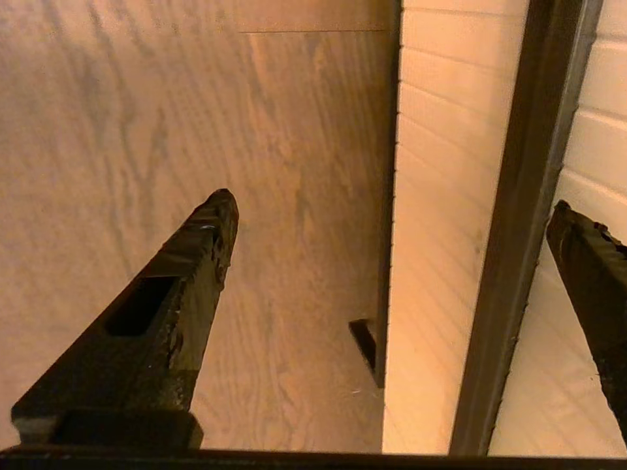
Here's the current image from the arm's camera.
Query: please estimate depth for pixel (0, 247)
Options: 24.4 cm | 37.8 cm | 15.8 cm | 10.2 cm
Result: 37.8 cm
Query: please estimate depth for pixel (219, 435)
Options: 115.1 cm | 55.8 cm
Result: 55.8 cm
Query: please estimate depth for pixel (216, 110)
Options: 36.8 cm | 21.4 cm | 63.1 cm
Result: 36.8 cm
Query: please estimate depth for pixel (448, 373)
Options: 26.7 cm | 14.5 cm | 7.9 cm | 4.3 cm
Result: 26.7 cm
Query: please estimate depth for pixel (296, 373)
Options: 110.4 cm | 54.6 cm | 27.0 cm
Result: 54.6 cm
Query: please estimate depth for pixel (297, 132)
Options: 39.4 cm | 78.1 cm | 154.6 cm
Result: 39.4 cm
